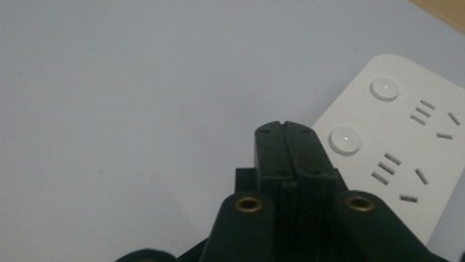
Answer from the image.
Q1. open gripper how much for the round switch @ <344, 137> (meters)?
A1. 0.015 m

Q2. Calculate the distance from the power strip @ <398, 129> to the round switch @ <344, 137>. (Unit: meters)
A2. 0.029 m

